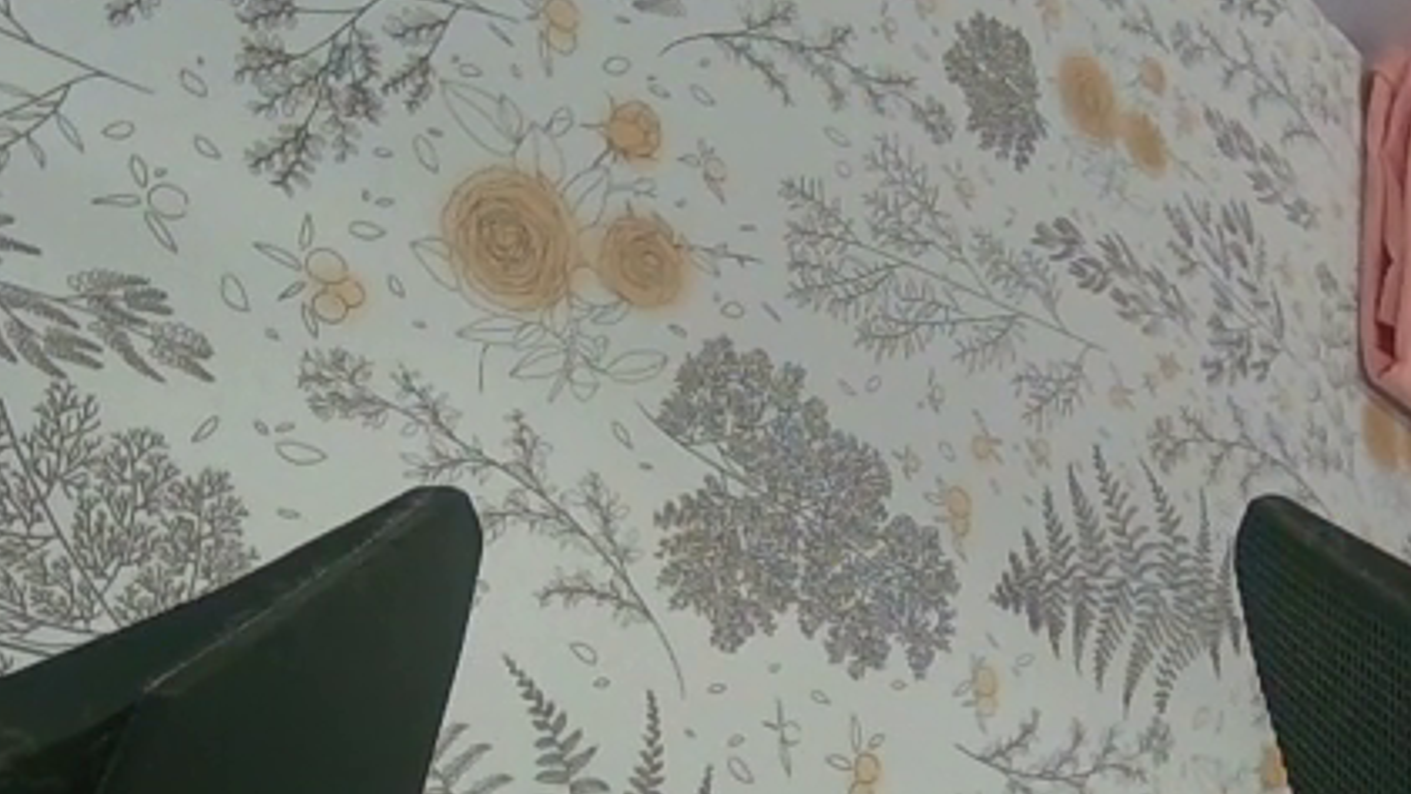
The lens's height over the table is 30.0 centimeters.
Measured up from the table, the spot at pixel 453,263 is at 0.0 centimeters.
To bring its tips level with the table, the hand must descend 19.0 centimeters.
